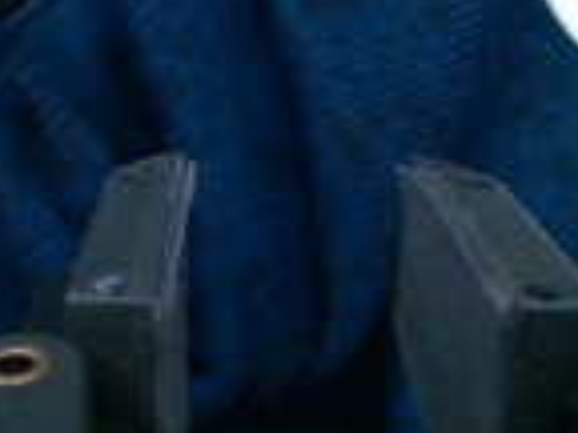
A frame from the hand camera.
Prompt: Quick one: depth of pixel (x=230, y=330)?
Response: 0.120 m.

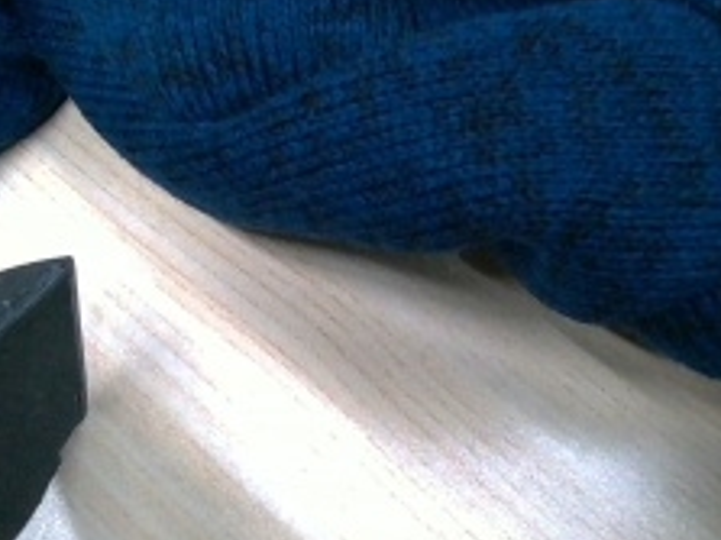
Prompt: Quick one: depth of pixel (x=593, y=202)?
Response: 0.069 m.

